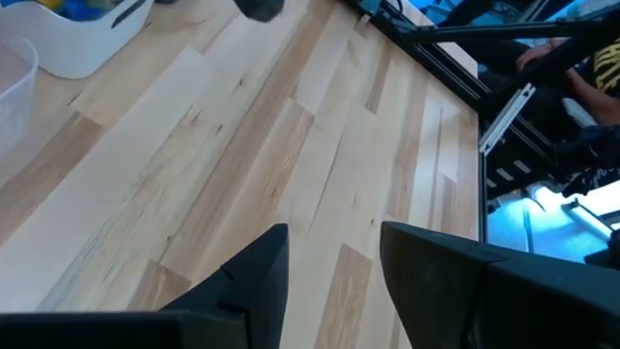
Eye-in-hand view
Ranking the spot at pixel 570,145 and the spot at pixel 499,27 by distance from the camera, which comes out farther? The spot at pixel 570,145
what is distance of the spot at pixel 109,56 to the camera Approximately 34.0 centimeters
Given the spot at pixel 577,114 and the spot at pixel 381,151, return the one closer to the camera. The spot at pixel 381,151
the spot at pixel 400,299 vs the spot at pixel 552,28, which is further away The spot at pixel 552,28
Quick check: how far is the spot at pixel 109,56 from the spot at pixel 552,28? Approximately 67.1 centimeters
Estimate how far the spot at pixel 577,114 lies from the spot at pixel 381,151 in the physical scene. Approximately 113.6 centimeters
